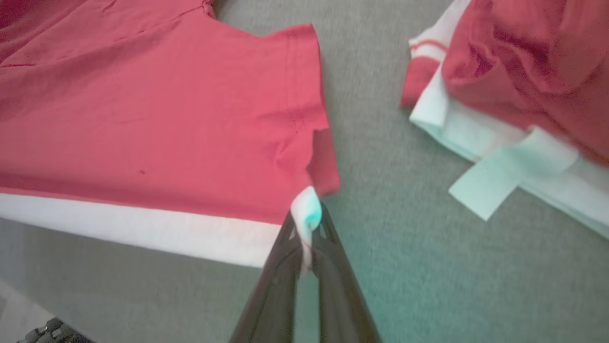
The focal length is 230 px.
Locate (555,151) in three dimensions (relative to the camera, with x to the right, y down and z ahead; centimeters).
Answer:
(12.2, -1.9, 10.8)

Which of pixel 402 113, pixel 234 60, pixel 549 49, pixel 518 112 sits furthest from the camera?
pixel 234 60

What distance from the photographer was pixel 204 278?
0.16 metres

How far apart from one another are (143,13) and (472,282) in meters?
0.31

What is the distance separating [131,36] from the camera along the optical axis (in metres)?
0.19

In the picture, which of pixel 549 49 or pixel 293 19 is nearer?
pixel 549 49

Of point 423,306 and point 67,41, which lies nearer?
point 423,306

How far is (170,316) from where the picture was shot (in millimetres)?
165

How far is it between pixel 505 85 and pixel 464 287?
10.4cm

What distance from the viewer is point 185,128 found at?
166 millimetres

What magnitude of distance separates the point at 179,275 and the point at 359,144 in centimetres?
15.3

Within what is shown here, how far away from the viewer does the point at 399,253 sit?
13.5cm

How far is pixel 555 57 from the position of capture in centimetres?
9.0

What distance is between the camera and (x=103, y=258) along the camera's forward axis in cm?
18.2

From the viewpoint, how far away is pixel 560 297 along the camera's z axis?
0.382ft

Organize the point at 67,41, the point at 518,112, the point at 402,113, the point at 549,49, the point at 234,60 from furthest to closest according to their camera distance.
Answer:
the point at 67,41
the point at 234,60
the point at 402,113
the point at 518,112
the point at 549,49

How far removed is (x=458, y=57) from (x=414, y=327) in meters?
0.15

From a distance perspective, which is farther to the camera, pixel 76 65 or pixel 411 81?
pixel 76 65

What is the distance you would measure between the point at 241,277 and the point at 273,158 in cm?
8.0

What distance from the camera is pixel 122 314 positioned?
0.581 ft

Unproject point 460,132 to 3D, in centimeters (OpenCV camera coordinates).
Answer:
(8.4, -3.1, 12.5)

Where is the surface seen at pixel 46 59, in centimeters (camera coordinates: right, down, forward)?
(-23.0, -11.7, 19.4)

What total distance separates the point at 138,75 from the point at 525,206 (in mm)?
277
